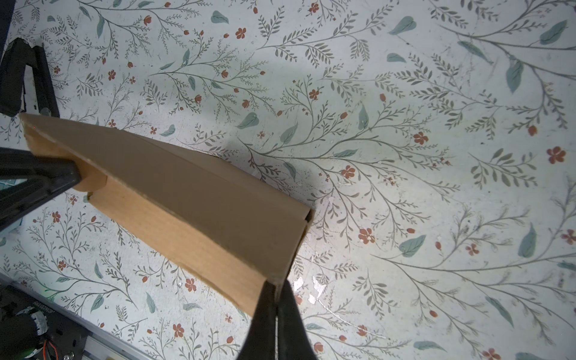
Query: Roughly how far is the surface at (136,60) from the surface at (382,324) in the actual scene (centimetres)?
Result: About 50.4 cm.
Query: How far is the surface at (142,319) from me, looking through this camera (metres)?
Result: About 0.304 m.
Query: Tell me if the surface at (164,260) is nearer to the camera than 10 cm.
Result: No.
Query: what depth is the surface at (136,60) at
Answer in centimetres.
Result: About 33.6 cm.
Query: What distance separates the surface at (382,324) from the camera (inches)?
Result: About 9.3 in.
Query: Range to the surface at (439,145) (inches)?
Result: About 9.3 in.
